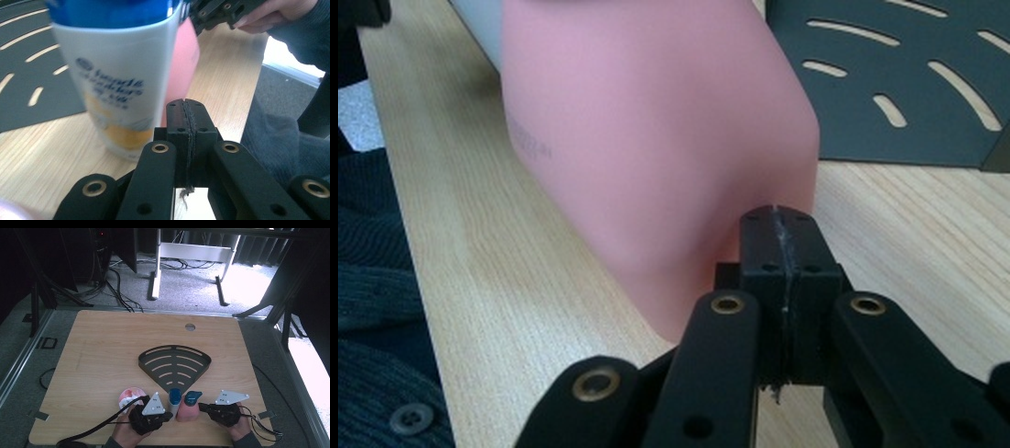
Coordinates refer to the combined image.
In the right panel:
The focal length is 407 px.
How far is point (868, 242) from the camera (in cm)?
15.7
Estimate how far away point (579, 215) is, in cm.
9.8
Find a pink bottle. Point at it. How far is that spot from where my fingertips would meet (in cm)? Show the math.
Where the fingertips would meet: pixel (764, 247), depth ~ 11.2 cm
Pink bottle: pixel (656, 141), depth ~ 8.7 cm
Ahead = object depth - fingertip depth = 8.7 - 11.2 = -2.5 cm
Right of the fingertips ~ -2.5 cm
Down from the fingertips ~ -2.4 cm
Distance = sqrt(ahead**2 + right**2 + down**2) = sqrt((-2.5)**2 + (-2.5)**2 + (-2.4)**2) = 4.3 cm
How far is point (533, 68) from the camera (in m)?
0.09
